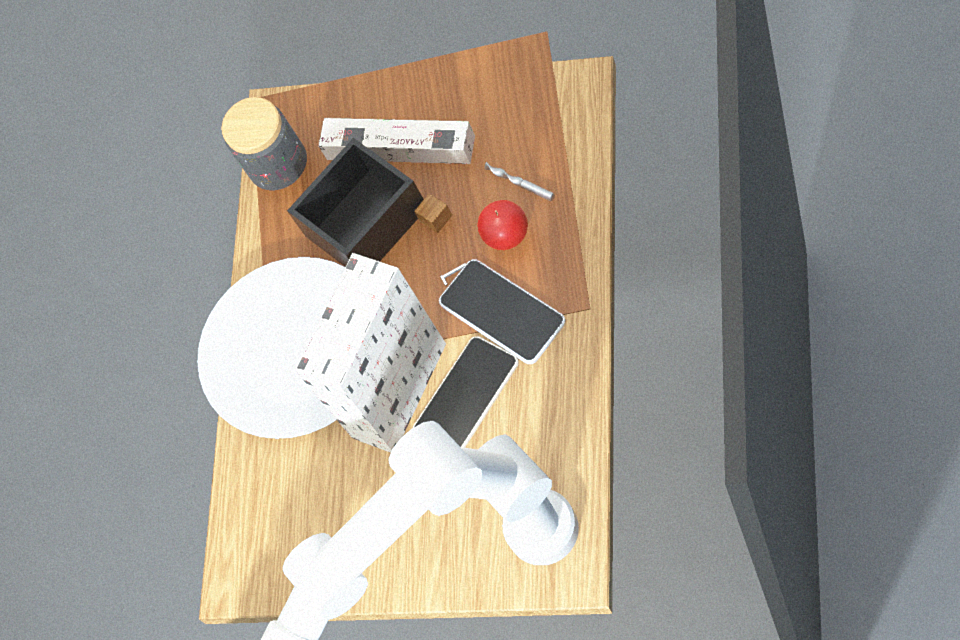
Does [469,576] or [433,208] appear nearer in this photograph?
[469,576]

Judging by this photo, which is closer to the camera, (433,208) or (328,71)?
(433,208)

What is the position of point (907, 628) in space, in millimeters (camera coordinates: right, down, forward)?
(623, 450, 2735)

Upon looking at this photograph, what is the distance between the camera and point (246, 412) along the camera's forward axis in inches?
93.10

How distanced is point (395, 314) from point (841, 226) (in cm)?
108.0

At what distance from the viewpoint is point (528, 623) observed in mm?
2869

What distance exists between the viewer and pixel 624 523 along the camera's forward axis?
2.90 metres

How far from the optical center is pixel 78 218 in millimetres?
3359

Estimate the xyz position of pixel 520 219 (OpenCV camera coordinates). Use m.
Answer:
(0.051, -0.126, 2.348)

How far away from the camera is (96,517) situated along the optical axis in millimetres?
3112

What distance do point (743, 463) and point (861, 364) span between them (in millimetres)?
1241

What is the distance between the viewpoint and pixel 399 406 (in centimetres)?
227.8

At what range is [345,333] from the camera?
213.2 centimetres

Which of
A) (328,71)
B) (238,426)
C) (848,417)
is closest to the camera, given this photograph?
(238,426)

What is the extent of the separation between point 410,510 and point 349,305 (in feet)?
1.02

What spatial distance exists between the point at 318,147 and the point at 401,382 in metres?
0.42

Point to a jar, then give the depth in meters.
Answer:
(264, 143), 2.400 meters

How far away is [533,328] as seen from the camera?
232.5 centimetres
